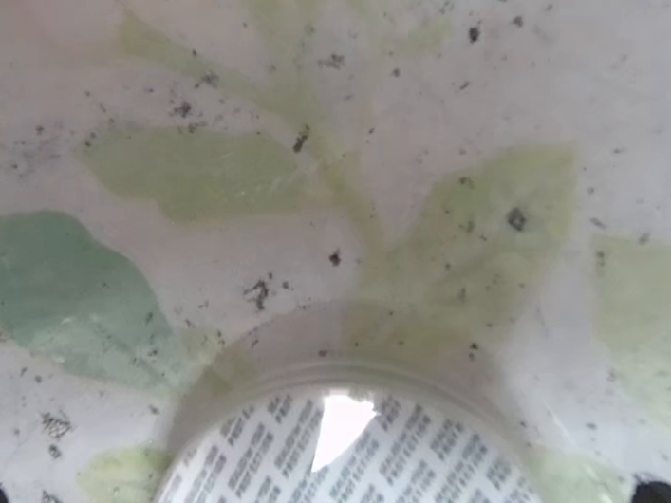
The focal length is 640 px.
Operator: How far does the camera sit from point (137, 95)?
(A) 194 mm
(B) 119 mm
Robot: (B) 119 mm
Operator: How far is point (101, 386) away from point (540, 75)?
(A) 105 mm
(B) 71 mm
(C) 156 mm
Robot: (A) 105 mm
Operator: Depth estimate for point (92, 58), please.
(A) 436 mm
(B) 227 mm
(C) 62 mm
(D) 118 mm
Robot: (D) 118 mm
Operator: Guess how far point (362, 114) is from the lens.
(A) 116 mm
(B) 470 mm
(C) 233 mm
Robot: (A) 116 mm
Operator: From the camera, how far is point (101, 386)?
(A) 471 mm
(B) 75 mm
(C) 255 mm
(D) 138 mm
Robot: (D) 138 mm
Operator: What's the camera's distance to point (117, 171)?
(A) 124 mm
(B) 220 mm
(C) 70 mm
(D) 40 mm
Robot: (A) 124 mm
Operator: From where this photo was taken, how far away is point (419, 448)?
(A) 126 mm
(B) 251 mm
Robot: (A) 126 mm
